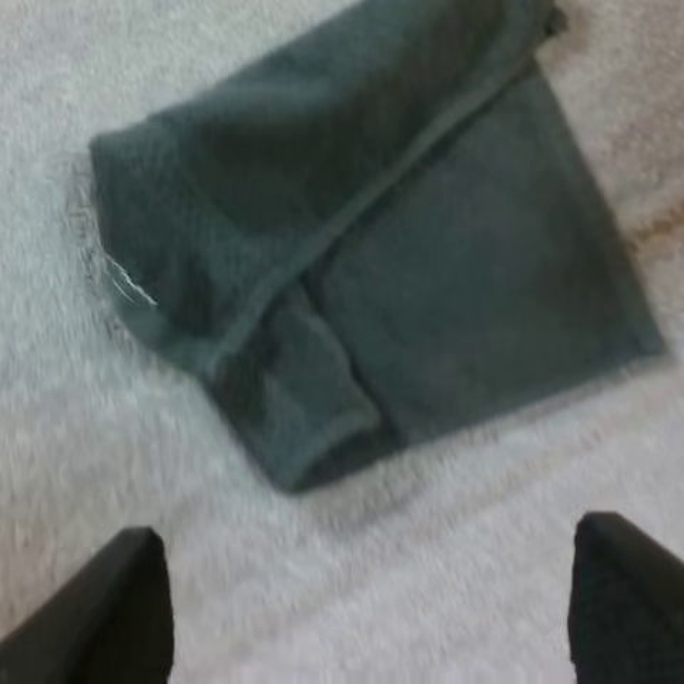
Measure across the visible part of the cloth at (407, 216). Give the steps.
Actual size ≈ 22.4 cm
Endpoints: (129, 326), (576, 151)
Apparent size = √((576 - 129)² + (326 - 151)²) = 480 px
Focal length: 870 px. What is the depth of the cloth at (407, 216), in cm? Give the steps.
Distance from the camera = focal length · actual size / apparent size = 870 · 22.4 / 480 = 40.6 cm
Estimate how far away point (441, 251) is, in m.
0.39
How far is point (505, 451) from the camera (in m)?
0.38
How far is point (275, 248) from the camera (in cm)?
37.5
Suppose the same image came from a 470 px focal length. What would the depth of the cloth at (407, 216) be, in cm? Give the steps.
Distance from the camera = focal length · actual size / apparent size = 470 · 22.4 / 480 = 21.9 cm
